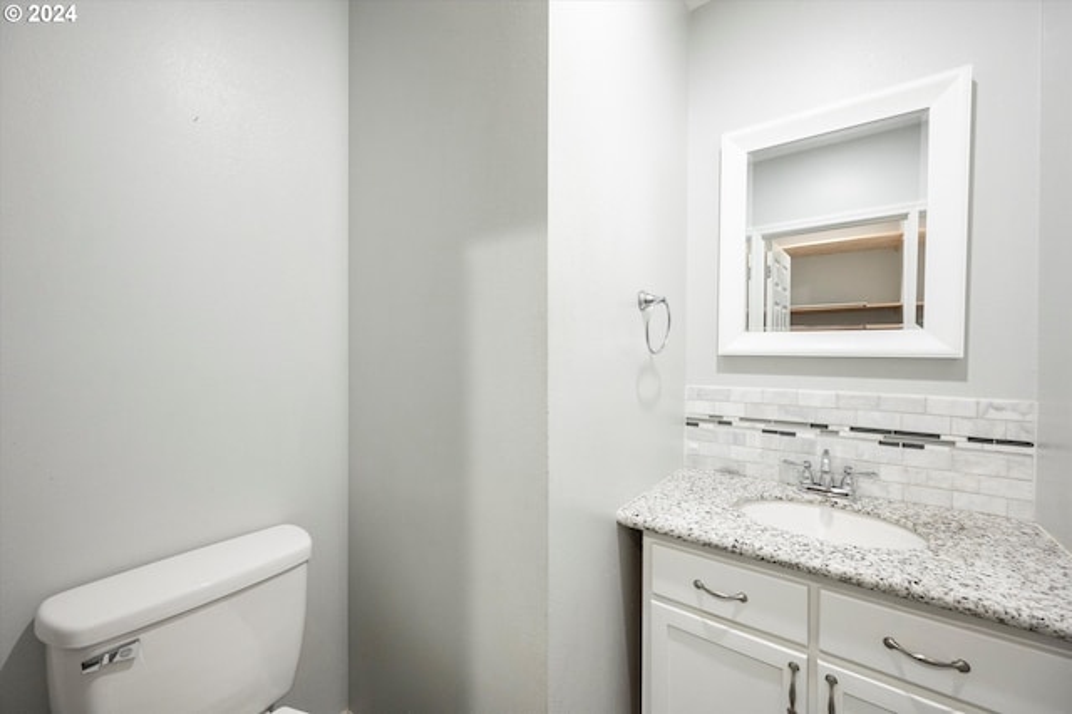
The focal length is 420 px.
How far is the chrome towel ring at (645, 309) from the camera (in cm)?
129.8
